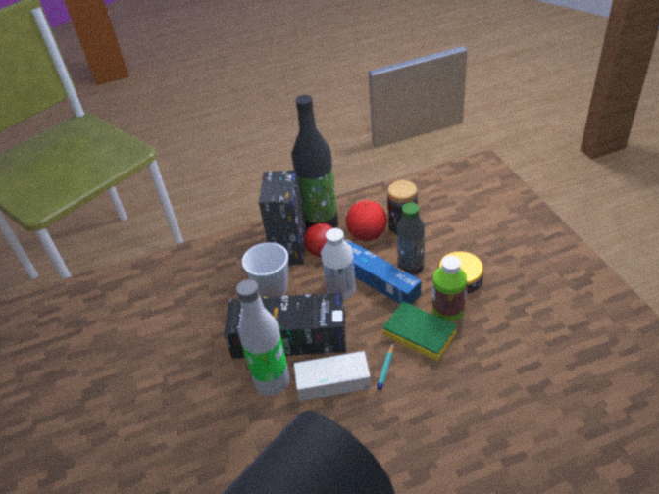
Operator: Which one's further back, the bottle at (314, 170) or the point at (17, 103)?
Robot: The point at (17, 103).
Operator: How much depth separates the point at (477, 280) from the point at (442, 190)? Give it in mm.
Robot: 241 mm.
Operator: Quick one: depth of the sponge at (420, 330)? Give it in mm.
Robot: 1082 mm.
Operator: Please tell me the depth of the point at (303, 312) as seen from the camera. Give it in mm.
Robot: 1076 mm.
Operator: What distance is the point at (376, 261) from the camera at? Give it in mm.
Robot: 1189 mm.
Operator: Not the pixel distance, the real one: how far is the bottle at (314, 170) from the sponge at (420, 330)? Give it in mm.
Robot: 360 mm.
